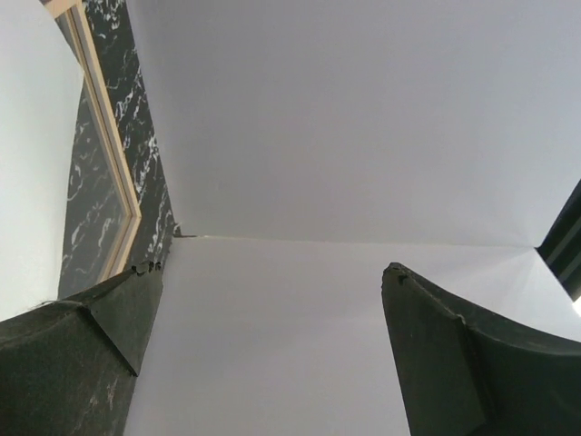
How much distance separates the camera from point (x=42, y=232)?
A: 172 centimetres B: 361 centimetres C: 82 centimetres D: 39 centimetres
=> D
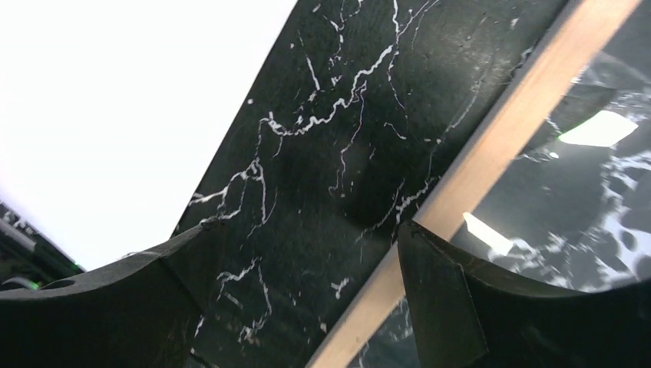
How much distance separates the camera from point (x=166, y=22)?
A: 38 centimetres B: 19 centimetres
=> B
